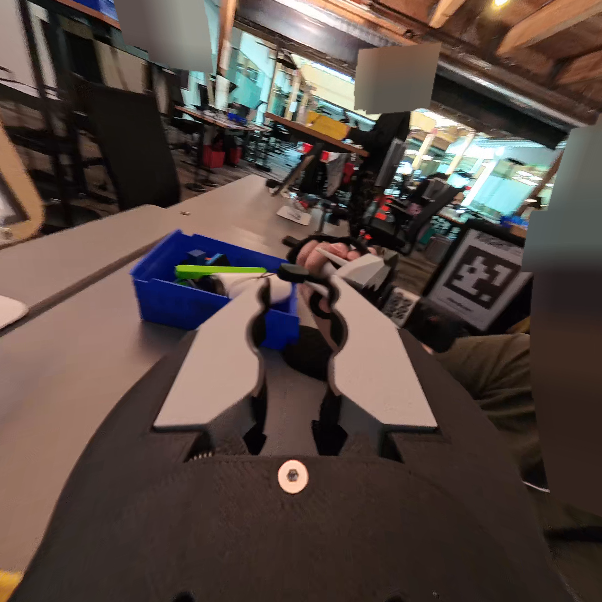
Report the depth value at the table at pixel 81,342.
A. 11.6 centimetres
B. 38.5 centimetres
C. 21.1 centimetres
B
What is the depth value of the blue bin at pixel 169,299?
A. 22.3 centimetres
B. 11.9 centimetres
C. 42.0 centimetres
C
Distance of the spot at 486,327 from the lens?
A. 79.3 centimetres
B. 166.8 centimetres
A
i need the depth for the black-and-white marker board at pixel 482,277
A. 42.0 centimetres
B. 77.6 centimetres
B
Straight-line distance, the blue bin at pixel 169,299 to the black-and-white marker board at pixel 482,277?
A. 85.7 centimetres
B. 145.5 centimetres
A
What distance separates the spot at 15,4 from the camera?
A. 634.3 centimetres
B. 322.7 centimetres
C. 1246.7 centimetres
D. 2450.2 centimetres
B
